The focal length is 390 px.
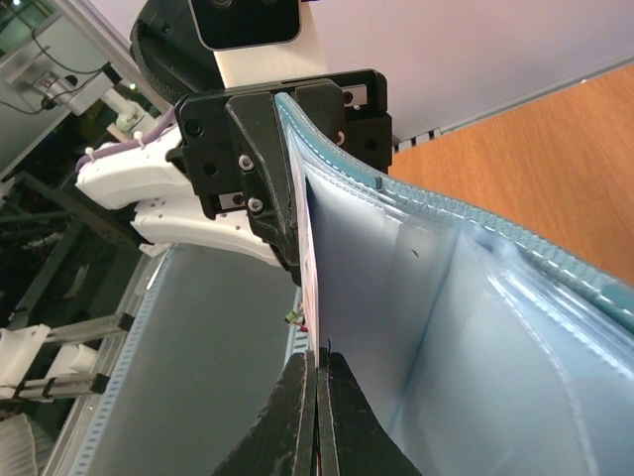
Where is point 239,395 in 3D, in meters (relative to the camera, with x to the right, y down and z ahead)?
(-0.096, 0.204, 0.495)

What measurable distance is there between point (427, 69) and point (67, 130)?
13.820 feet

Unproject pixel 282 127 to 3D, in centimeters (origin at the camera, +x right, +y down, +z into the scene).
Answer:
(-1.2, -4.0, 14.4)

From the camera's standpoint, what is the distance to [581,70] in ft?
1.822

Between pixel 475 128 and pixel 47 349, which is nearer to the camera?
pixel 475 128

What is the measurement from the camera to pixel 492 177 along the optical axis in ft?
1.580

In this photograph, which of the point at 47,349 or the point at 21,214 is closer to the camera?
the point at 47,349

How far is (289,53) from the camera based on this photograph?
0.177 metres

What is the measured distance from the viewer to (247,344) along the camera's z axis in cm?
54.0

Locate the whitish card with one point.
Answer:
[309,269]

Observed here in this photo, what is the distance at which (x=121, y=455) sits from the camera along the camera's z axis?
54.5 centimetres

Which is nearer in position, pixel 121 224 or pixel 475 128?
pixel 121 224

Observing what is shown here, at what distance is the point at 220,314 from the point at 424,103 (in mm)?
468

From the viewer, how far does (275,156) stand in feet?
0.453

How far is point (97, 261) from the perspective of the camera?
3.141 metres

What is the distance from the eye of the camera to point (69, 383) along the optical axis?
684 millimetres

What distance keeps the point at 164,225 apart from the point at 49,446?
0.687 m

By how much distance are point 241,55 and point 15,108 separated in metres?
0.742
